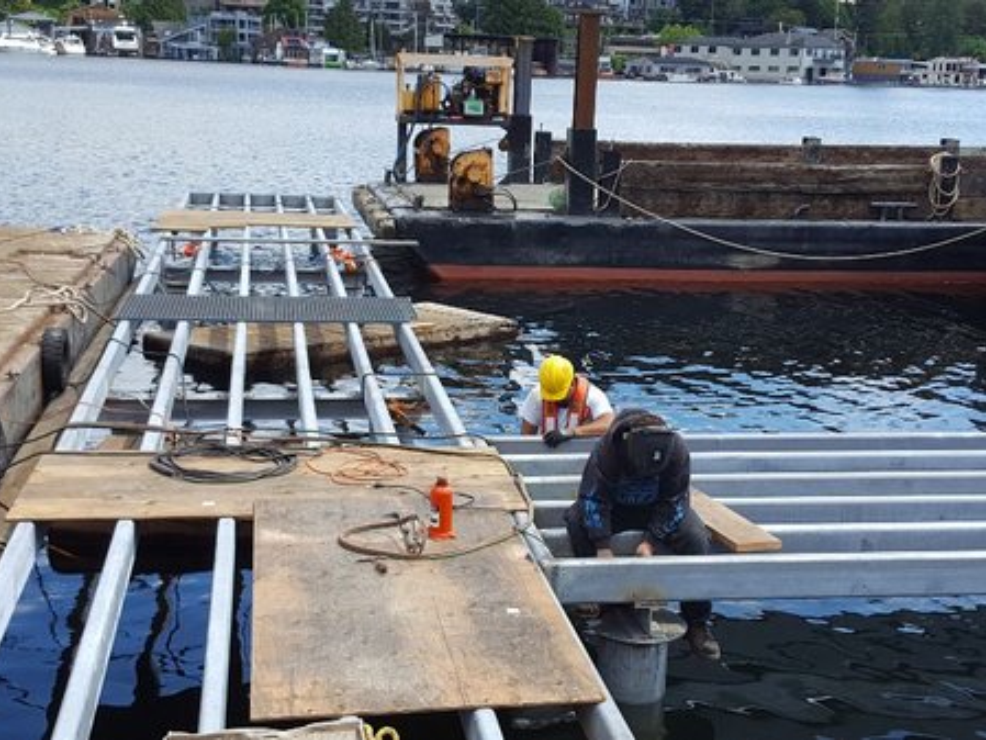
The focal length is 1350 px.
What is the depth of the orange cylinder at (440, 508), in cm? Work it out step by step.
Opposite edges: (441, 476), (442, 540)
True size ≈ 32.7 cm
Size in the image = √((442 - 441)² + (540 - 476)²) = 64 px
Distance from the camera = focal length × true size / size in the image = 1350 × 32.7 / 64 = 689.8 cm
